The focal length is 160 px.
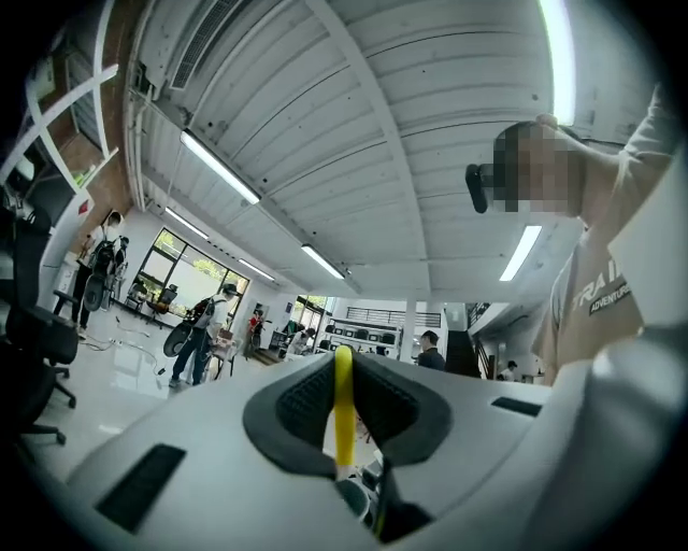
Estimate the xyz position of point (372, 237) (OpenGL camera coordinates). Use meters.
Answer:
(0.489, 0.588, -2.561)

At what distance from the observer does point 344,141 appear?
1.318 metres

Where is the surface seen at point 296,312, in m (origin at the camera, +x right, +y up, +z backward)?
(-1.760, -1.494, -5.984)

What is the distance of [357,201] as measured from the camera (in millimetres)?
1988

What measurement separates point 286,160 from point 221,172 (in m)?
0.750

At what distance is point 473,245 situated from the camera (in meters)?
2.070

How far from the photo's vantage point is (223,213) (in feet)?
8.920

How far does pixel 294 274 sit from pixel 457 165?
452.8cm

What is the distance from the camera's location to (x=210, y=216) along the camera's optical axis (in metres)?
2.868

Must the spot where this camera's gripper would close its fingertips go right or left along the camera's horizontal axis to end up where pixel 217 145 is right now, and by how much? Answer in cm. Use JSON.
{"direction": "left", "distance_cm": 159.7}

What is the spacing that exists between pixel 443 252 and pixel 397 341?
1.994 metres

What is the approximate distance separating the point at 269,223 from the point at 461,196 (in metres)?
2.964

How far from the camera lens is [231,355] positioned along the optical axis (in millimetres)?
2084

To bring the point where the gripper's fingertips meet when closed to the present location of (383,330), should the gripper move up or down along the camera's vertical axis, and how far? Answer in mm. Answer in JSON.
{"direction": "down", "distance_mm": 1230}

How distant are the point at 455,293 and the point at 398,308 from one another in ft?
12.777

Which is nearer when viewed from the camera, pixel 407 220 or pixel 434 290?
pixel 407 220

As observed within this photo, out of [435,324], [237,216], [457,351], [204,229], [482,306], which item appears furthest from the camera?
[435,324]

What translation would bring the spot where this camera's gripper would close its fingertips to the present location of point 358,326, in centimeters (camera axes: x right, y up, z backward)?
(38.6, -123.3, -370.1)

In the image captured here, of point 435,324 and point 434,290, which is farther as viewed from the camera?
point 435,324

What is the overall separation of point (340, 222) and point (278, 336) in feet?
16.748

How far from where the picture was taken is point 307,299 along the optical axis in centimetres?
623.7

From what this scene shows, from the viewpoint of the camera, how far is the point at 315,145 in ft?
4.619

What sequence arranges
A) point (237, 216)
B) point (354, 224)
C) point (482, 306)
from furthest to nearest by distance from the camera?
point (482, 306) → point (237, 216) → point (354, 224)

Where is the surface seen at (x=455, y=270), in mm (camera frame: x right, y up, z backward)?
(2173, 57, -2755)

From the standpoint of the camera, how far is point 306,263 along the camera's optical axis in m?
3.877

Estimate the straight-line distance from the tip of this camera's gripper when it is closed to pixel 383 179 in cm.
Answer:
191.2
